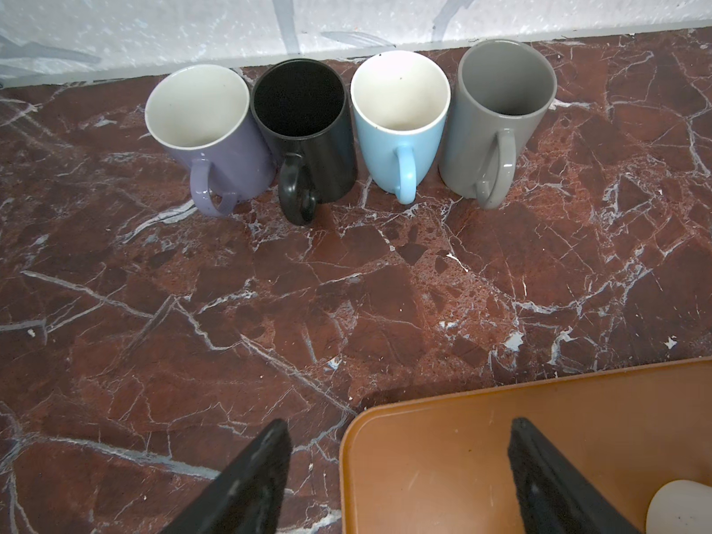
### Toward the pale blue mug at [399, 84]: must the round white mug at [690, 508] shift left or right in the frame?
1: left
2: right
1

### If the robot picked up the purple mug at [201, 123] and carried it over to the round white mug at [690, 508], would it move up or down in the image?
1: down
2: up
1

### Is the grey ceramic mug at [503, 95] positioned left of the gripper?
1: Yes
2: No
2

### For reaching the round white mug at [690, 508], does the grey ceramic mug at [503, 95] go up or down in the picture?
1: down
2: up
1

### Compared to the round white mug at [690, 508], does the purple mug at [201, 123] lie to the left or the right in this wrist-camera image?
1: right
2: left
2

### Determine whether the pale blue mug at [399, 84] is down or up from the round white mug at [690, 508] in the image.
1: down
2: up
2

